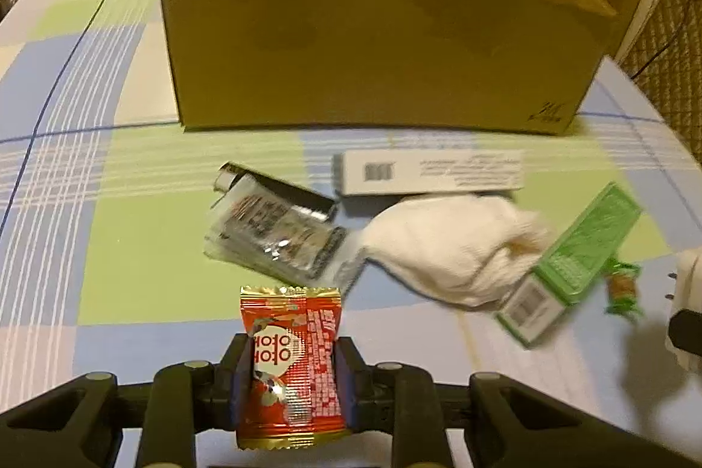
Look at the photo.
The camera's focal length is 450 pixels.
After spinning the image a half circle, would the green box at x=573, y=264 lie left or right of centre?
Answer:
left
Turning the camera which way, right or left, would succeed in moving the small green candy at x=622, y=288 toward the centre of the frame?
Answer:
right
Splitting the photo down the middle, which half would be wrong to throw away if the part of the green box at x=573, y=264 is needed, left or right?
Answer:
right
